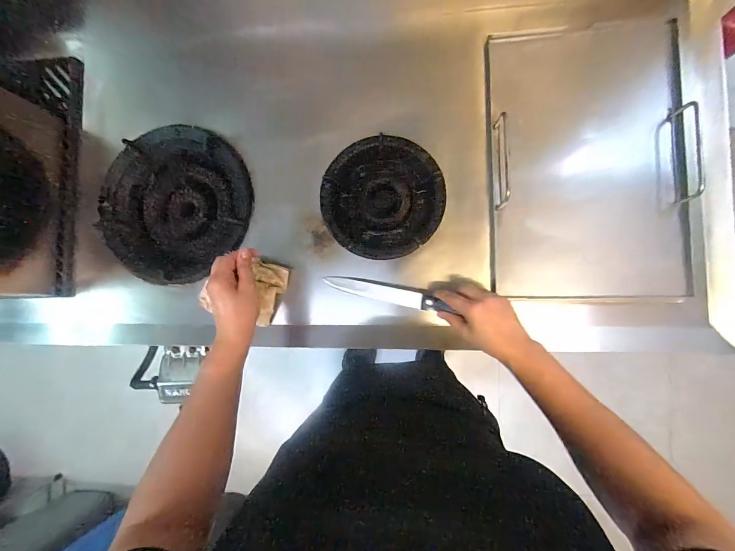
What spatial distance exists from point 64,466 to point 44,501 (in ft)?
0.66

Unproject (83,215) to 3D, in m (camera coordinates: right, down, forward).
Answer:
(-0.562, -0.118, 0.667)

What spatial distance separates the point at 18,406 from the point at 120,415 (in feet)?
1.31

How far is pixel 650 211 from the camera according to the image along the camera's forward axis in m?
0.53

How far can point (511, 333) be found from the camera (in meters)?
0.45

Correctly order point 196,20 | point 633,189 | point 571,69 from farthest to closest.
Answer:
1. point 196,20
2. point 571,69
3. point 633,189

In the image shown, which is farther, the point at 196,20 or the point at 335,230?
the point at 196,20

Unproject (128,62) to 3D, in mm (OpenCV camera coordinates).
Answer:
(-456, -406, 640)

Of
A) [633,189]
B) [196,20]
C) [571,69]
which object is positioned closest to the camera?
[633,189]

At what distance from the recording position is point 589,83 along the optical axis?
58.2cm

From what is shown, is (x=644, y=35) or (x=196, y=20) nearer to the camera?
(x=644, y=35)

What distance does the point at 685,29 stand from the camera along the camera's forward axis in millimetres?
547

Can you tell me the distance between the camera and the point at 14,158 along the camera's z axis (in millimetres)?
554

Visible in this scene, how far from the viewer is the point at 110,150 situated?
666 mm

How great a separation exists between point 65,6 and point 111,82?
0.533 ft

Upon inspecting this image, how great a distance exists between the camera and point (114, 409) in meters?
1.72

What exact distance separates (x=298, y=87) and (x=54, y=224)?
0.53 meters

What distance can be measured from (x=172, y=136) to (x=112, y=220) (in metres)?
0.19

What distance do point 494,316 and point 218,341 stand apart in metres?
0.36

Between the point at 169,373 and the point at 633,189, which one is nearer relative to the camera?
the point at 633,189

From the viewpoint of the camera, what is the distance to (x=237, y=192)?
2.087 feet

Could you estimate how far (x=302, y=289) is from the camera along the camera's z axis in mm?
717

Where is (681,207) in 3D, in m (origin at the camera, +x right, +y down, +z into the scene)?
(0.480, -0.104, 0.514)
